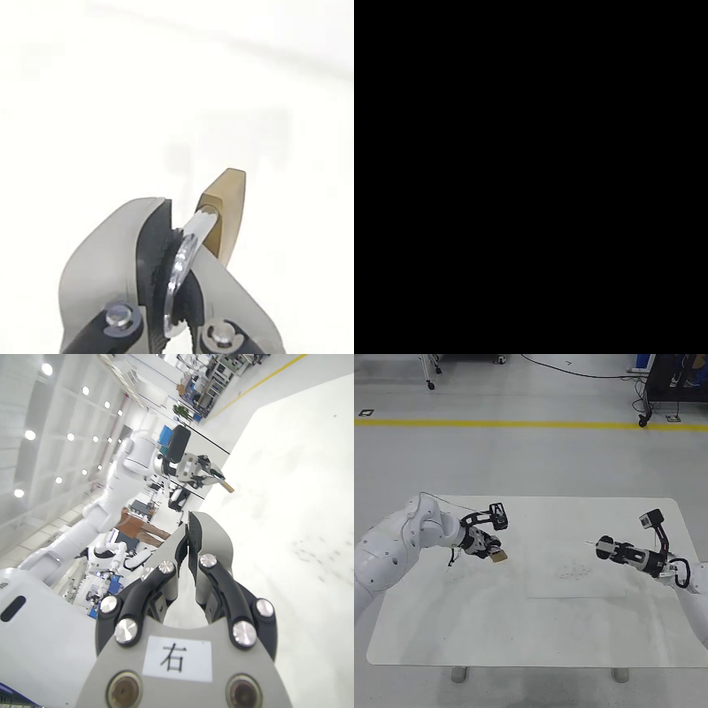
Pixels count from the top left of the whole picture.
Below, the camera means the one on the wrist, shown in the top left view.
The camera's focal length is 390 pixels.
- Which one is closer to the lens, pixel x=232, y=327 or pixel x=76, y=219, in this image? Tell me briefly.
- Between pixel x=232, y=327 and pixel x=76, y=219, the one more in the foreground is pixel x=232, y=327.
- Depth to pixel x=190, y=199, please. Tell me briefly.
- Pixel x=190, y=199 appears at a camera distance of 22.1 centimeters.
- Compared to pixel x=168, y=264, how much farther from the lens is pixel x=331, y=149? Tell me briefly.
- Pixel x=331, y=149 is more remote from the camera than pixel x=168, y=264 by 10.4 centimeters.
